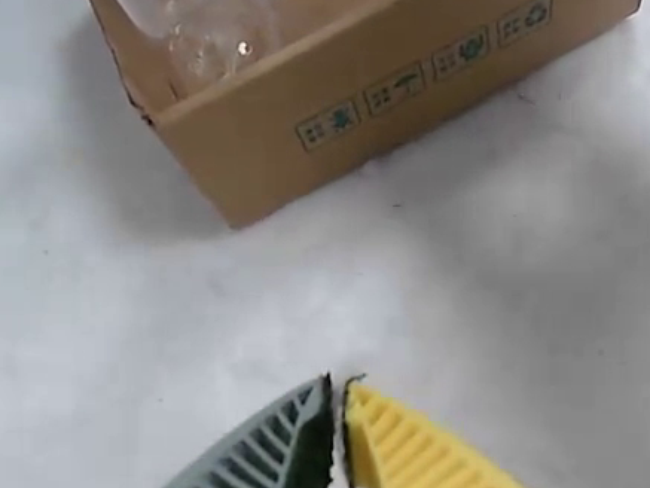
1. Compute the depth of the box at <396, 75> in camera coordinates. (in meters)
Roughly 0.201 meters.
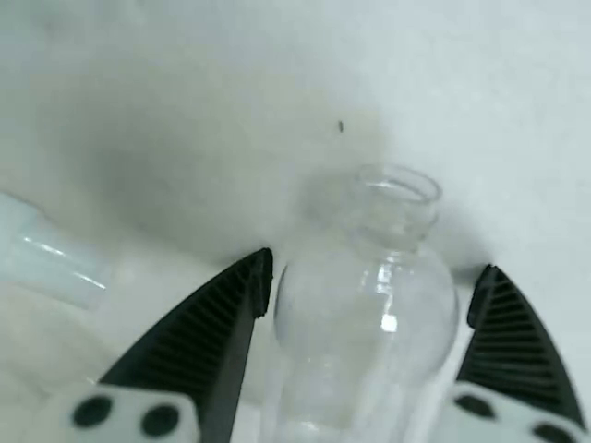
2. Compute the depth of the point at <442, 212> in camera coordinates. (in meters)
Roughly 0.117 meters.
